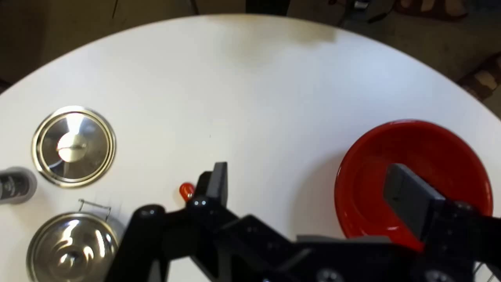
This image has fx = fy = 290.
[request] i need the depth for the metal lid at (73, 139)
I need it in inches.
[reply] 14.1 in
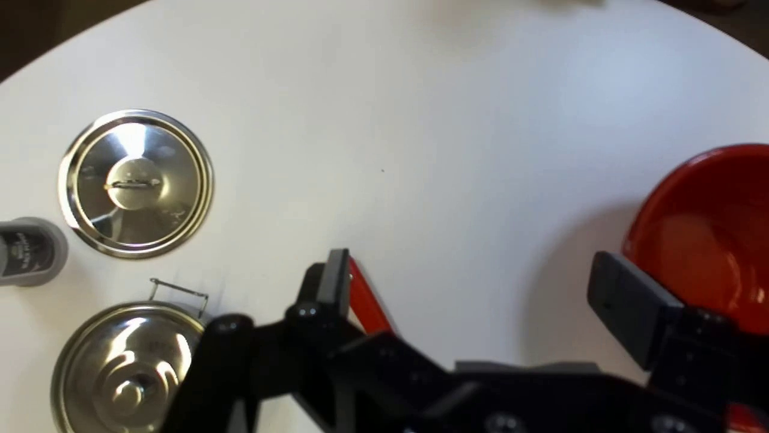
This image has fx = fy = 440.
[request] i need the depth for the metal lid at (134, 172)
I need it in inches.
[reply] 12.0 in
